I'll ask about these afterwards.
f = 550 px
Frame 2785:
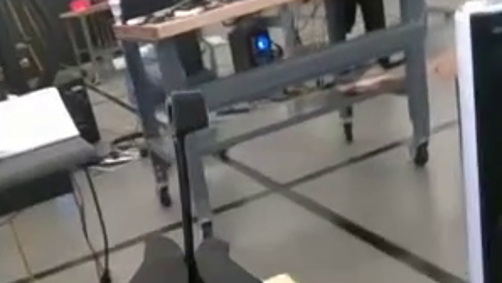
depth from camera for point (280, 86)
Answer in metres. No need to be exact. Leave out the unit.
2.4
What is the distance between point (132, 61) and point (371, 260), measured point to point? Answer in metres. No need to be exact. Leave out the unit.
1.4
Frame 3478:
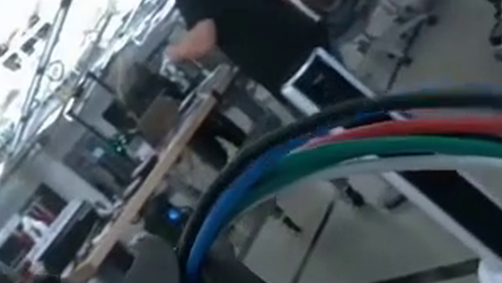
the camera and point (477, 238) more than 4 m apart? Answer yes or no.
no
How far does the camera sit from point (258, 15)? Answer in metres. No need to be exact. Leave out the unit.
2.1
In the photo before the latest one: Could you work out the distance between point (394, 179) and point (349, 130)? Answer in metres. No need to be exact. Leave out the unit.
0.7
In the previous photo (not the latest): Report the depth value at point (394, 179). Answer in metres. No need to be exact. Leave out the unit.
2.8
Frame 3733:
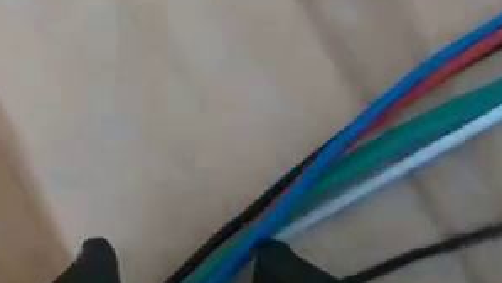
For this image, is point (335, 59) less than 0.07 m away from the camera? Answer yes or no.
no
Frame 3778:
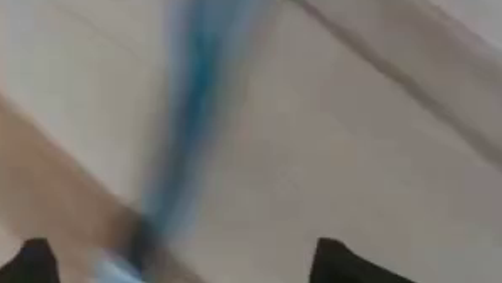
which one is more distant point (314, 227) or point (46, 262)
point (314, 227)
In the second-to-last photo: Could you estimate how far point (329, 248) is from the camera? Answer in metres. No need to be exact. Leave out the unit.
0.1
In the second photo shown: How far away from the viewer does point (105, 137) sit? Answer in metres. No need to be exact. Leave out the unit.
3.8
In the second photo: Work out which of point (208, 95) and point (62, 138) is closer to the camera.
point (208, 95)
